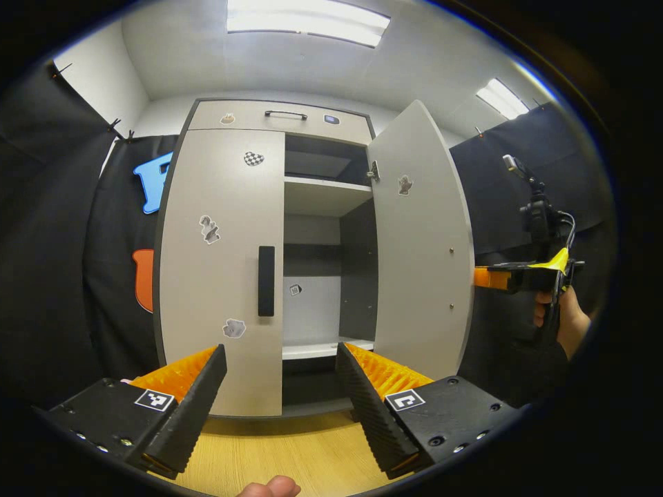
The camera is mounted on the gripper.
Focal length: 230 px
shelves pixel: (327, 186)
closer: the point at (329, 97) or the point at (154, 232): The point at (154, 232).
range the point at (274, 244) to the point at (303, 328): 43.0 cm.
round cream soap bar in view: N.
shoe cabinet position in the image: (275, 118)
